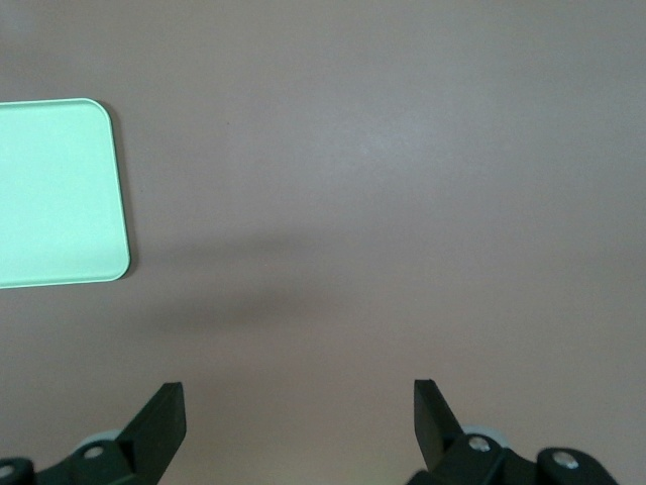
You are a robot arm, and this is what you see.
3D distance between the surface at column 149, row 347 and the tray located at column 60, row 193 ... 266 millimetres
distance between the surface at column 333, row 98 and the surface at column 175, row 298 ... 384 millimetres
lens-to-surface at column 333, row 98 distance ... 561 millimetres
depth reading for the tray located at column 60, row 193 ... 570 millimetres
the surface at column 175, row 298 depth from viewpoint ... 601 millimetres
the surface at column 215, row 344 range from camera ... 614 millimetres
